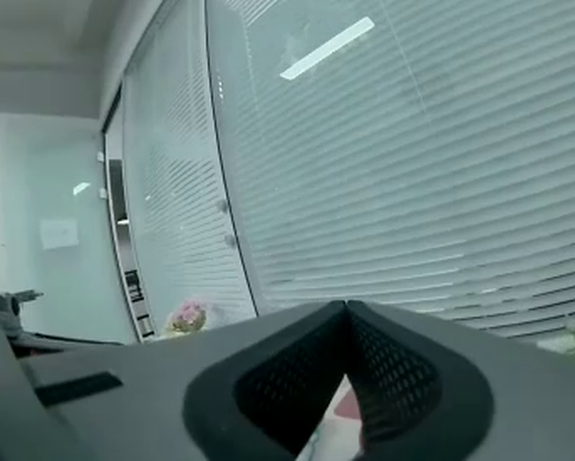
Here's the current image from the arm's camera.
Estimate, in the real 3D scene, the distance from the spot at column 450, row 242 to the spot at column 260, row 36. (in inches) Answer: Around 25.8 inches.
What is the Euclidean distance between the spot at column 315, row 20 and the spot at column 235, row 257, in inches? Answer: ~24.1 inches
How far away from the viewer does the spot at column 503, row 148 sit, in inches? Answer: It's about 10.3 inches away.
Is the spot at column 260, row 36 more in the foreground than the spot at column 450, row 242? Reply YES or NO. Answer: NO
Checking: how far is the spot at column 235, row 257 from my camera right now, in inches? Answer: That's 27.7 inches.
From this vantage point, how far off is the spot at column 315, row 20, in inches? Answer: The camera is 17.0 inches from the spot at column 315, row 20.
Need depth of the spot at column 150, row 106 from the camera. (in inches) Answer: Around 44.3 inches.
How far is the spot at column 321, row 2 from me, looking through this camera, in inches? Answer: Depth: 16.3 inches.
